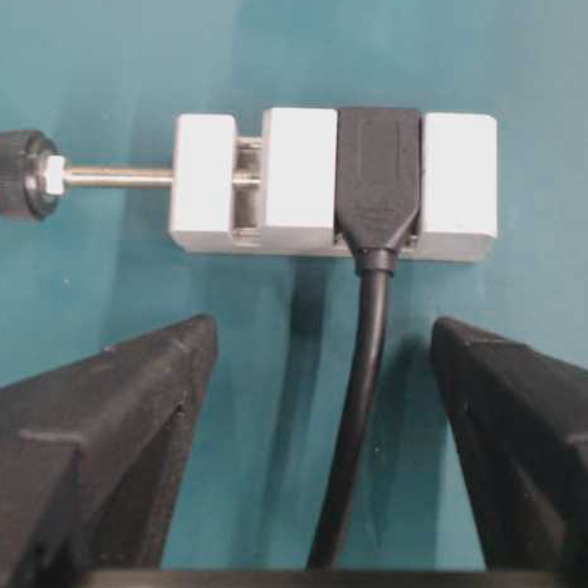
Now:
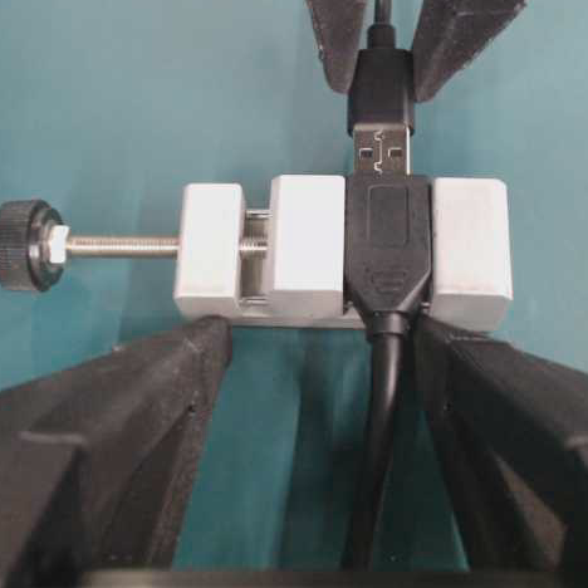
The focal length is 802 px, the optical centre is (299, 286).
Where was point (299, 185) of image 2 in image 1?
[291, 119]
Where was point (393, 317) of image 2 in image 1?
[382, 253]
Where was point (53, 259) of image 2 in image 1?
[49, 189]
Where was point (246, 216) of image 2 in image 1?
[240, 146]
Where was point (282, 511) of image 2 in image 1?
[273, 430]
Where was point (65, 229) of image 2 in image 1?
[61, 159]
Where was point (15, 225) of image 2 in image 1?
[12, 158]
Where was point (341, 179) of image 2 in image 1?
[332, 112]
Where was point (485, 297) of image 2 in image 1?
[471, 235]
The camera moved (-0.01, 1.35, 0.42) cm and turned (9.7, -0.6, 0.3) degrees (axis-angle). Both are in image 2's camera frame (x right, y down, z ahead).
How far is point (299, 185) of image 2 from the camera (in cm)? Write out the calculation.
Same point in image 1: (291, 119)
Lens distortion: small
With the camera's turn undone = (291, 119) rotated by (-9.7, 0.6, -0.3) degrees = (299, 257)
Shift in y = 257 - 185 = 72 px
Pixels from centre = 257 - 286 = -29 px
Depth = (focal length × move down - pixels from centre × move ahead) / shift = (802 × 1.35 - (-29) × 0.42) / 72 = (1082.7 - (-12.18)) / 72 = 1094.88 / 72 = 15.2 cm
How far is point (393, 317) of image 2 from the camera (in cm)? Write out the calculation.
Same point in image 1: (382, 253)
Lens distortion: small
With the camera's turn undone = (382, 253) rotated by (-9.7, 0.6, -0.3) degrees = (391, 389)
Shift in y = 389 - 317 = 72 px
Pixels from centre = 389 - 286 = 103 px
Depth = (focal length × move down - pixels from centre × move ahead) / shift = (802 × 1.35 - 103 × 0.42) / 72 = (1082.7 - 43.26) / 72 = 1039.44 / 72 = 14.4 cm
